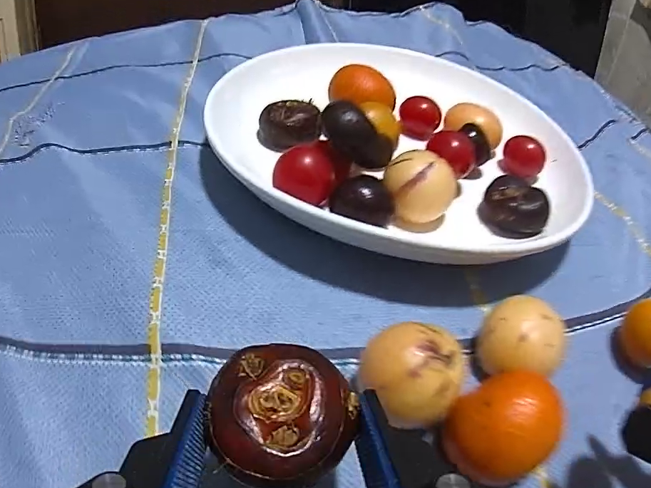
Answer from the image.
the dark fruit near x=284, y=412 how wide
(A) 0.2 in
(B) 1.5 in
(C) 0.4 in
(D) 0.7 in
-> (B)
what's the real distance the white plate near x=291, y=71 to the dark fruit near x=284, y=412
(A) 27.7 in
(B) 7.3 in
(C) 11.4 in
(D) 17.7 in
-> (C)
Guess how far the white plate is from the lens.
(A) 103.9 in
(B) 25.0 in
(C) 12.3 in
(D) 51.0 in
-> (C)
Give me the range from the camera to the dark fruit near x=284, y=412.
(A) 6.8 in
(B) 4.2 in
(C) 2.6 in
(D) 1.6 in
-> (B)
